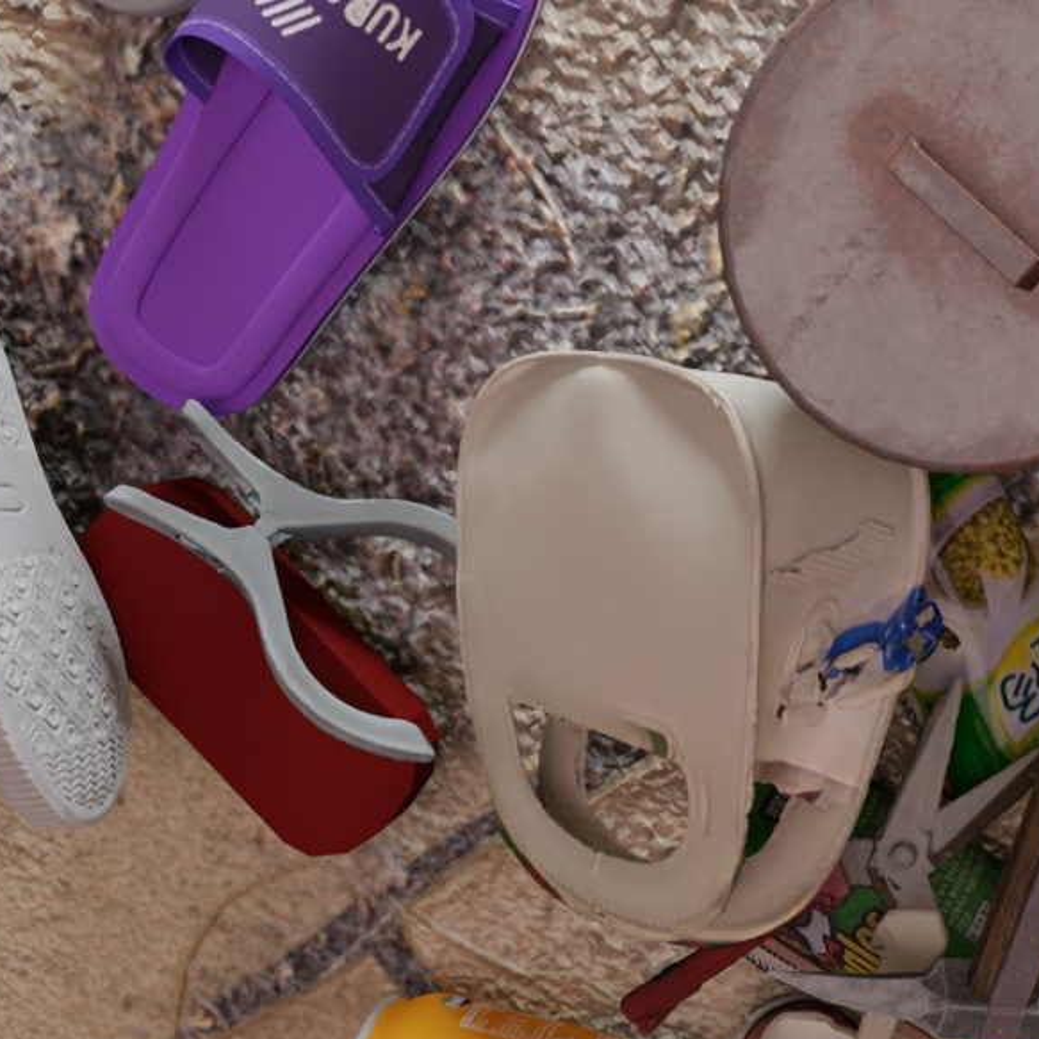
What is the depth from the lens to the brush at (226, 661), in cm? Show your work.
Opposite edges: (104, 511), (395, 821)
Physical span across the view ≈ 17.9 cm
Span in the image = √((395 − 104)² + (821 − 511)²) = 425 px
Focal length ≈ 1640 px
Depth = focal length × physical span ÷ span in the image = 1640 × 17.9 ÷ 425 = 69.1 cm
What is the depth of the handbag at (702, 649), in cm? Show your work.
Opposite edges: (698, 371), (698, 943)
Physical span across the view ≈ 20.1 cm
Span in the image = 943 − 371 = 572 px
Depth = focal length × physical span ÷ span in the image = 1640 × 20.1 ÷ 572 = 57.6 cm
